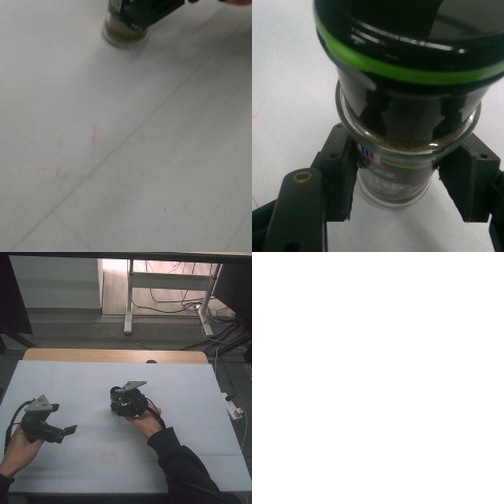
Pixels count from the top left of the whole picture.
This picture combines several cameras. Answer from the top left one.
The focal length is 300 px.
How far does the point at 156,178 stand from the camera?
7.93 inches

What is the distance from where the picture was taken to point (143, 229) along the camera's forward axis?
0.18 meters

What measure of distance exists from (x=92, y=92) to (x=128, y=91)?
2.9cm

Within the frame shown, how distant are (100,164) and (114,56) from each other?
0.10 m

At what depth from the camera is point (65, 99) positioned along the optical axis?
22.6cm

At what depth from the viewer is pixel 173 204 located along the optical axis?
19.4cm

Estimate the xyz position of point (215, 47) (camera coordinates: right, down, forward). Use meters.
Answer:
(0.081, -0.072, 0.281)

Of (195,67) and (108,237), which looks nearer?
(108,237)

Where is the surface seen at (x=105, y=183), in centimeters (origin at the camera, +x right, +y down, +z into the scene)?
(-1.4, 3.7, 19.4)

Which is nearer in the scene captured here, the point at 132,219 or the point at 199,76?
the point at 132,219

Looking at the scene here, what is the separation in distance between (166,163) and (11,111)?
0.12 m

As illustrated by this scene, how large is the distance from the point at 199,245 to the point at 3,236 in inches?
4.52

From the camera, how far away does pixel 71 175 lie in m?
0.19

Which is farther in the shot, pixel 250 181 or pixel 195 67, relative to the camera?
pixel 195 67

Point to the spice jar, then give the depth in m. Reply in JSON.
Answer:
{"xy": [123, 30], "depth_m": 0.248}

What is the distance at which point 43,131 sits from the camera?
0.21 meters

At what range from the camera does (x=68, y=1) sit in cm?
28.8

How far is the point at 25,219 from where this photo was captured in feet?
0.57
